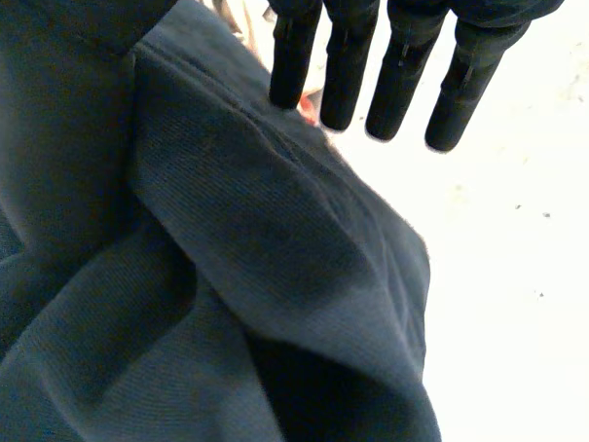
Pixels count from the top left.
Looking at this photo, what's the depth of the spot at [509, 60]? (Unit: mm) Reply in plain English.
Measured from the camera, the spot at [509, 60] is 613 mm away.
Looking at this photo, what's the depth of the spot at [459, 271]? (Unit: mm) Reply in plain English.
Measured from the camera, the spot at [459, 271] is 628 mm away.
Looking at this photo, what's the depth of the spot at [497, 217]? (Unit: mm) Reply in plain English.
Measured from the camera, the spot at [497, 217] is 606 mm away.
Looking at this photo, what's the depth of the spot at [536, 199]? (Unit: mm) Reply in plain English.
Measured from the camera, the spot at [536, 199] is 581 mm away.
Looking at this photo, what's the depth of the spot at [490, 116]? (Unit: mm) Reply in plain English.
Measured from the camera, the spot at [490, 116] is 622 mm away.
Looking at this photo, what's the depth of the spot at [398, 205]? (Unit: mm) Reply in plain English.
Measured from the camera, the spot at [398, 205] is 689 mm away.
